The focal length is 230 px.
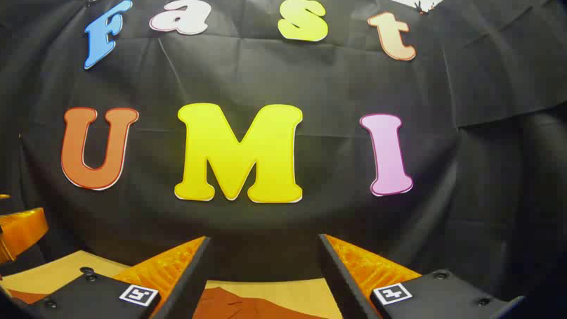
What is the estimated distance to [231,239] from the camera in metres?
0.595

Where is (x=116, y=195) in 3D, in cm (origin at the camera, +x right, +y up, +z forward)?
(-49.4, -13.8, 53.4)

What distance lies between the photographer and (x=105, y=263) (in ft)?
1.768

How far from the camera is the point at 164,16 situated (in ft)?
1.885

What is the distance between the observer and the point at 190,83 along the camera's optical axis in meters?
0.593

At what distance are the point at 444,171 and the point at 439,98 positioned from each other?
0.329 meters

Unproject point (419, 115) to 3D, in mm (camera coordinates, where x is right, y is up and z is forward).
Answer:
(504, 168, 709)

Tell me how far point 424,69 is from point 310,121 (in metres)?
0.580

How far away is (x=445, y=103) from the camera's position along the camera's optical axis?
719 mm

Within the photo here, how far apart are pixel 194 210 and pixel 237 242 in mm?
161

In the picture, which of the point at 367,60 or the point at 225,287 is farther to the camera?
the point at 367,60

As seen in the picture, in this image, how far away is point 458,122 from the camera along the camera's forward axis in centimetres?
70.4

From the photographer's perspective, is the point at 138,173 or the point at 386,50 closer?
the point at 138,173

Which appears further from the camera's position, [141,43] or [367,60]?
[367,60]

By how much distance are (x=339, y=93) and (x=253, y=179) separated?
0.402 metres

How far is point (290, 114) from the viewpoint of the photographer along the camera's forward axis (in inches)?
24.85

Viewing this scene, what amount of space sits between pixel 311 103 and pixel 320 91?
0.058 meters

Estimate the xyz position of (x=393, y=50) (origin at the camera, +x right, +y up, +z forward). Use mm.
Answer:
(450, 473, 717)

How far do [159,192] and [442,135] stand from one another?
0.998 metres

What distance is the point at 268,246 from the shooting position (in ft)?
2.033

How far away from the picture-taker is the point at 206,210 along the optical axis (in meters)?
0.578
